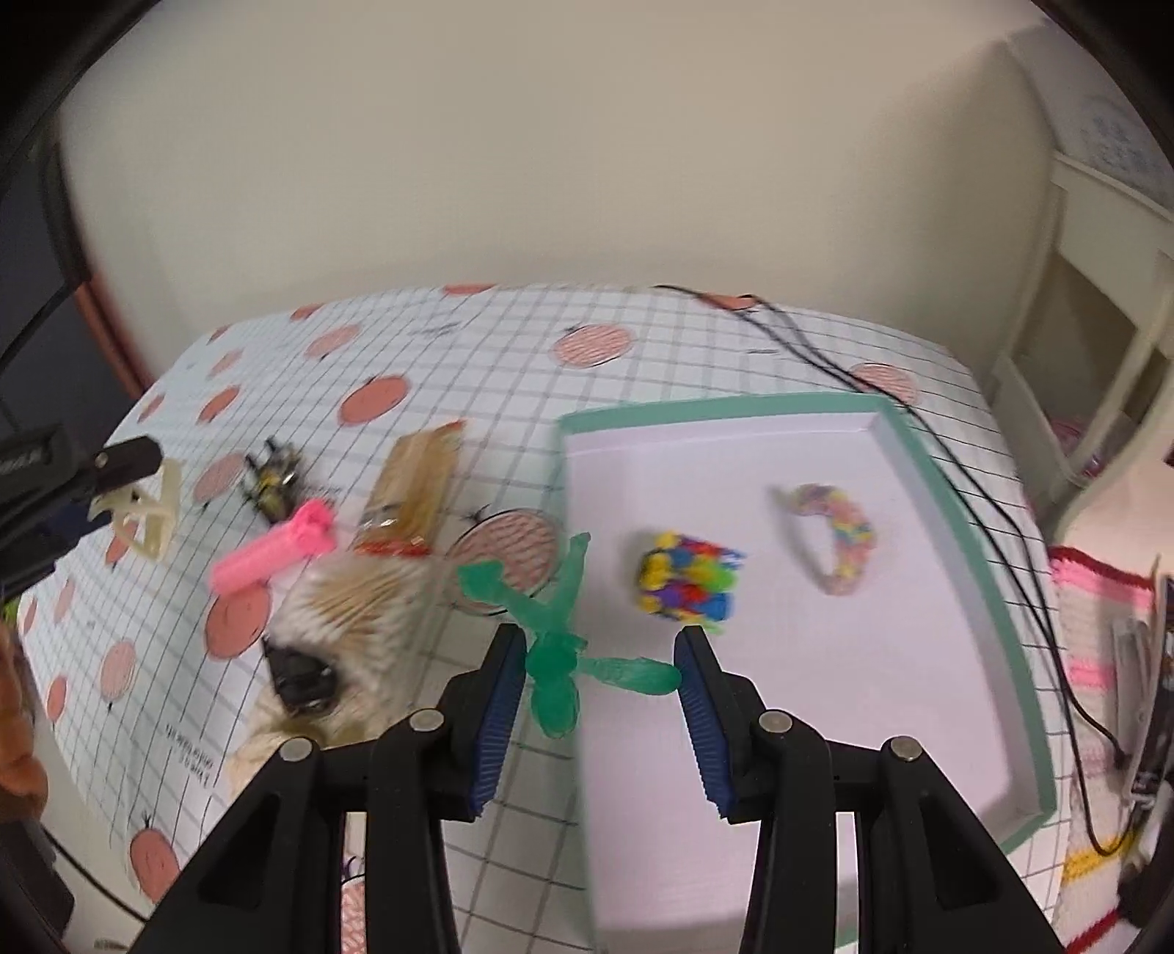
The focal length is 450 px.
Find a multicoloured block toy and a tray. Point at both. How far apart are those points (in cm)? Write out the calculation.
Multicoloured block toy: pixel (687, 581), depth ≈ 18.8 cm
Tray: pixel (919, 654), depth ≈ 18.4 cm
Gap in the image plane ≈ 13.7 cm
Depth gap = 18.8 − 18.4 = 0.4 cm
Distance = √(gap in the image plane² + depth gap²) = √(13.7² + 0.4²) = 13.7 cm
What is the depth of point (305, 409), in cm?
35.9
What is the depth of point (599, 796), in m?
0.166
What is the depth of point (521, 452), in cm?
29.3
